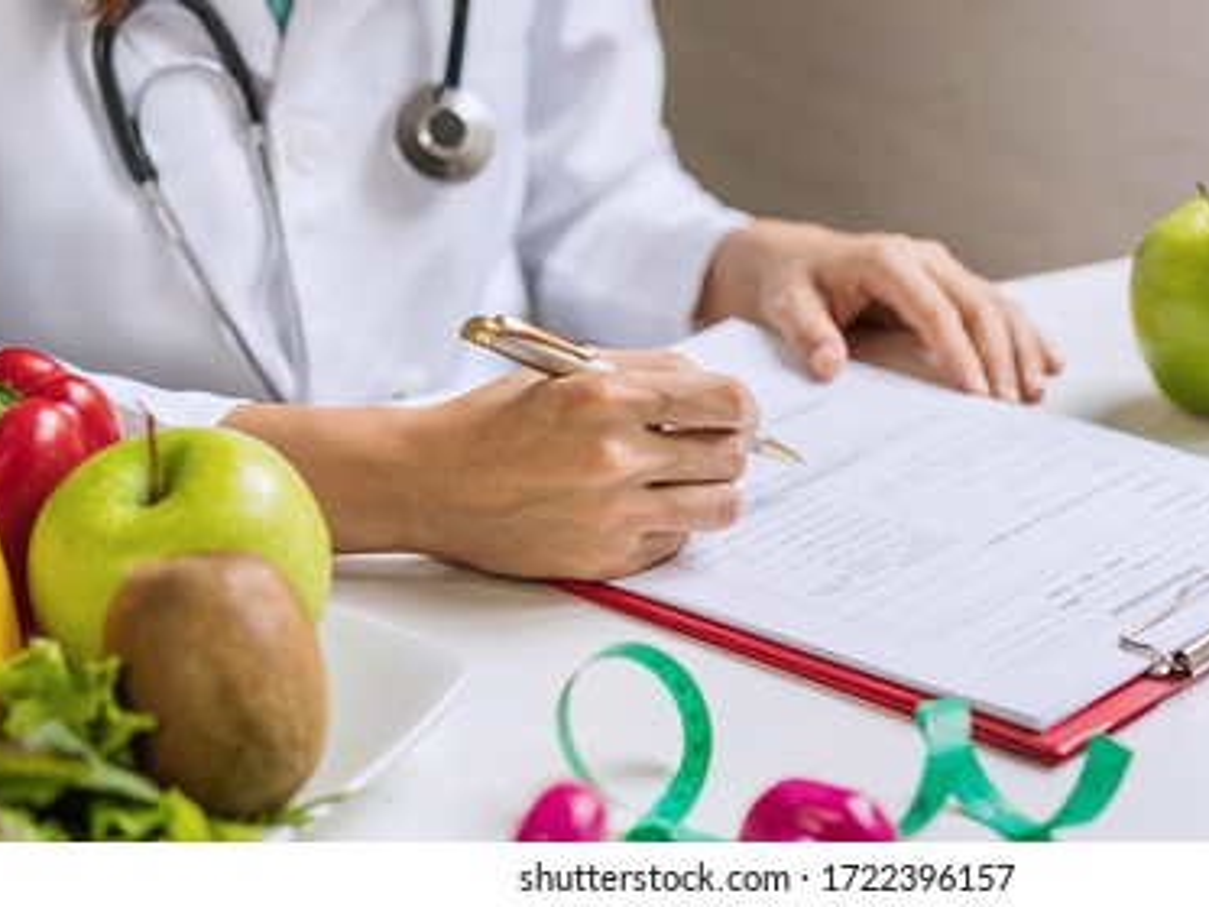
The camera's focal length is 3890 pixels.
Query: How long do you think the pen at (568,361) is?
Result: Around 0.4 ft, longest side.
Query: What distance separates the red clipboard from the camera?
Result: 4.0 ft, roughly.
